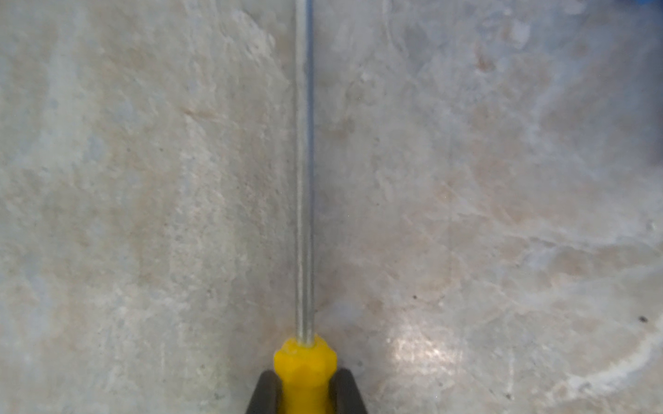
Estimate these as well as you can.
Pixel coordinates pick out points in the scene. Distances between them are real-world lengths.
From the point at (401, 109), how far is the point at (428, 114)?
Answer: 0.3 in
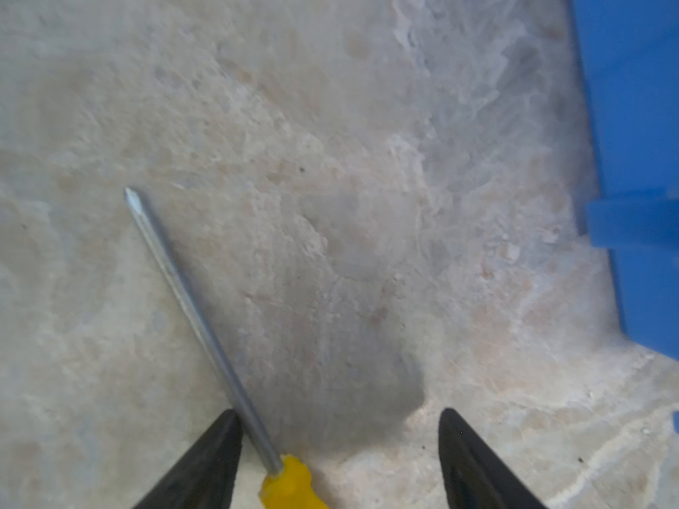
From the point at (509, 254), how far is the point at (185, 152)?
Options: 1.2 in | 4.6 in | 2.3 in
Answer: 4.6 in
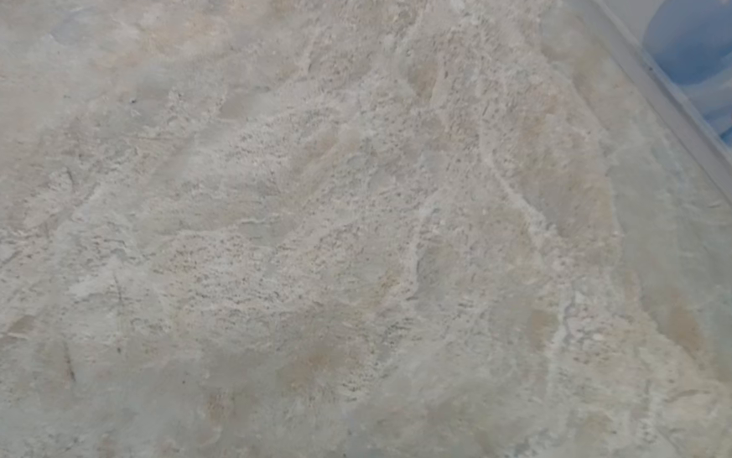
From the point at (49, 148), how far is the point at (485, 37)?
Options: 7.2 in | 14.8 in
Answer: 7.2 in
